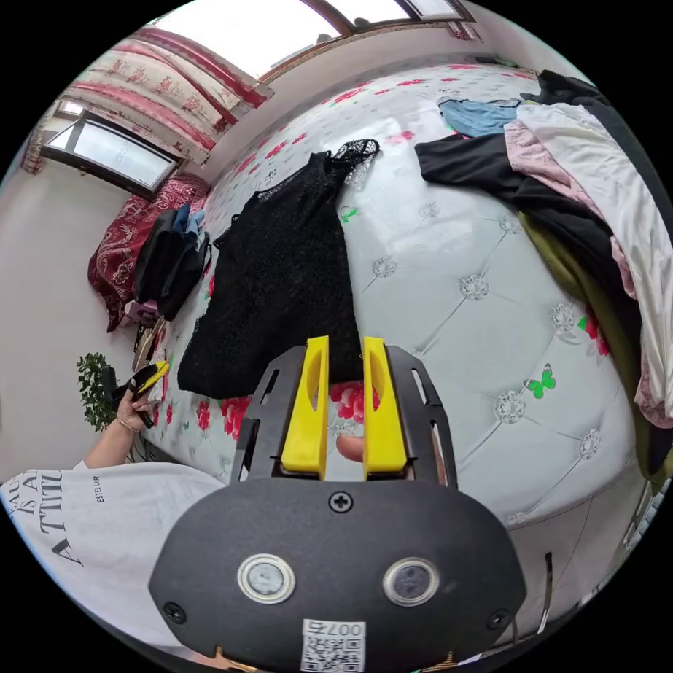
Pixel (259, 317) vs pixel (487, 285): is the first one farther from the camera?
Answer: Yes.
Pixel (370, 308) vs pixel (303, 195): is the first one farther from the camera?
Answer: No.
Pixel (319, 270) vs pixel (189, 448): is the first one farther from the camera?
Answer: No.
Now find how far pixel (370, 308) is from pixel (189, 448). (Unit: millimetres) Digits only.
Answer: 626
If I drew a straight line from pixel (303, 195) to pixel (255, 353), how long would it be in millimetres? Digits only.
Answer: 393
What's the distance from my viewpoint to pixel (255, 353) in millimetres? Digits only.
Answer: 363
Report the point-to-point distance between pixel (319, 270) and pixel (259, 317). (Unit: millimetres) Digits only.
Answer: 152
